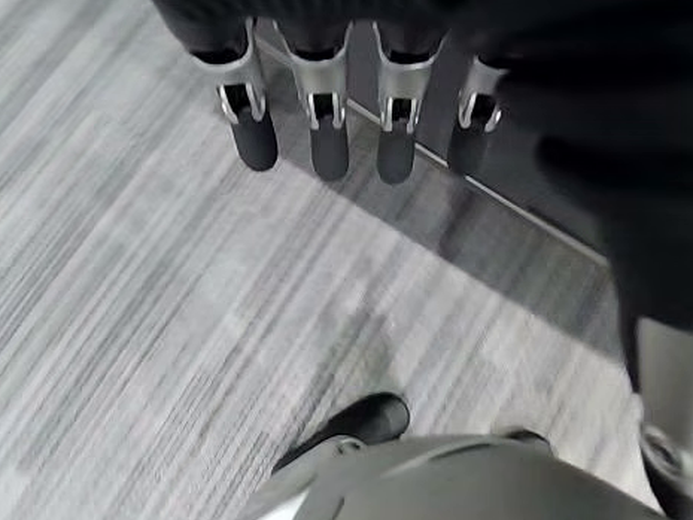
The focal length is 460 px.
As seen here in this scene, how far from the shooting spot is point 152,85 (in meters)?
0.660

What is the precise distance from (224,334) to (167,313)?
7.3cm

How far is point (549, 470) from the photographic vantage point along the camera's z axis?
12.5cm

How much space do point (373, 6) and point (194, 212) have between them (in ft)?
1.920

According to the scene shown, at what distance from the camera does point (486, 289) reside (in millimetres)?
616

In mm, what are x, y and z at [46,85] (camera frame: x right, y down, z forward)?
(-392, -230, 658)

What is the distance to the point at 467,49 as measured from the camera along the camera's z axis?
0.256 feet

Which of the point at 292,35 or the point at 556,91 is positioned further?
the point at 292,35

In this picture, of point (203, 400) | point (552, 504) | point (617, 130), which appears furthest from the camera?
point (203, 400)

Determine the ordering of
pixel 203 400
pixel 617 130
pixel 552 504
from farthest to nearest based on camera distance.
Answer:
pixel 203 400 → pixel 552 504 → pixel 617 130

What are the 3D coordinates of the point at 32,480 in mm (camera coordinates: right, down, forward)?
(-357, 253, 560)

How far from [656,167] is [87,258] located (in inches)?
26.09

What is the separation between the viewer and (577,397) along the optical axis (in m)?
0.591

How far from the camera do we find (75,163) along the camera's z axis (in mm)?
638

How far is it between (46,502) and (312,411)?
0.310m

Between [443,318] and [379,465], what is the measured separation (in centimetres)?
46.2

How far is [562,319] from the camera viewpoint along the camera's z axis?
61.4 centimetres

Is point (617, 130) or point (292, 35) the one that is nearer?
point (617, 130)

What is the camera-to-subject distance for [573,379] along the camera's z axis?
59.6 centimetres

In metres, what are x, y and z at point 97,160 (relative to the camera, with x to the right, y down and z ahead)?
(-0.319, -0.128, 0.637)

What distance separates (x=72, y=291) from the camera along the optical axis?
0.606m

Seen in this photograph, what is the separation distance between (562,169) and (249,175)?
59.8cm

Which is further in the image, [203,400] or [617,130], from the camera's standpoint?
[203,400]
